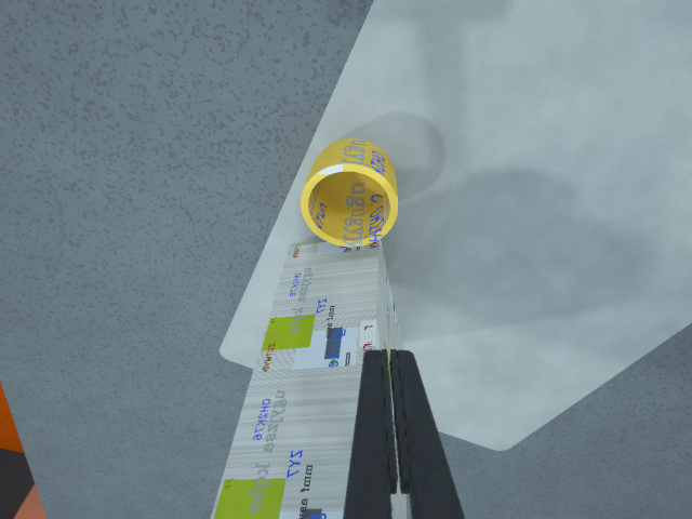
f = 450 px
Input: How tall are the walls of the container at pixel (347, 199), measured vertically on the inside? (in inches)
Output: approx. 1.1in
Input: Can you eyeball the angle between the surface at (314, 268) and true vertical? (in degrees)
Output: approx. 0°
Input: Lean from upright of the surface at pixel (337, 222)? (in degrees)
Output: approx. 2°
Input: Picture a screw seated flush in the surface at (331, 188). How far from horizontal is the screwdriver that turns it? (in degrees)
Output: approx. 90°
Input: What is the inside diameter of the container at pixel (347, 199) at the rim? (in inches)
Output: approx. 1.6in
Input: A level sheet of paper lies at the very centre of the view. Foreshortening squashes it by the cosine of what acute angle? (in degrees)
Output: approx. 39°
